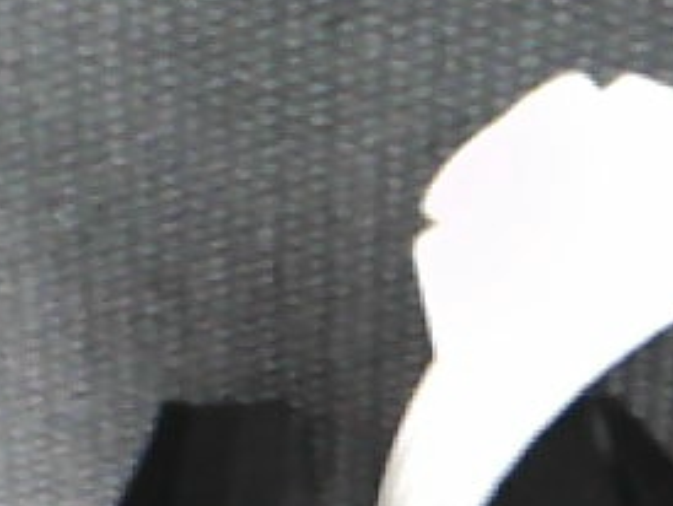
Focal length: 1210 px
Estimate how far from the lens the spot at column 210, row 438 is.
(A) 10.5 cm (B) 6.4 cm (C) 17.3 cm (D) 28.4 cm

A

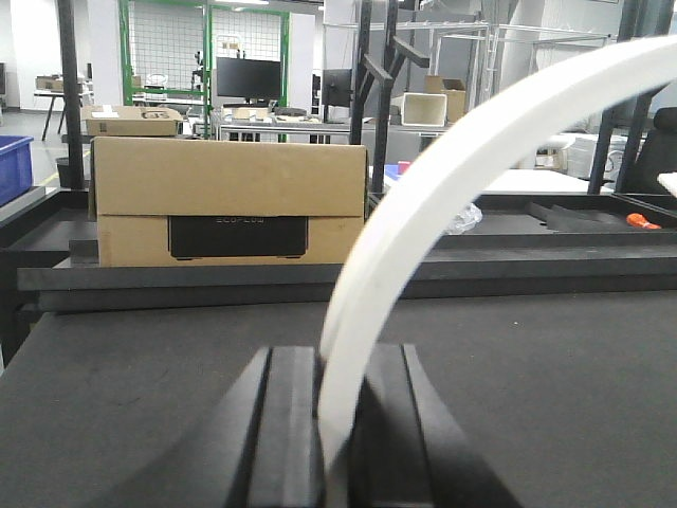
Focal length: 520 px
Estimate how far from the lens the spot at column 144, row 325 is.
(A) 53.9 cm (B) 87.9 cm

B

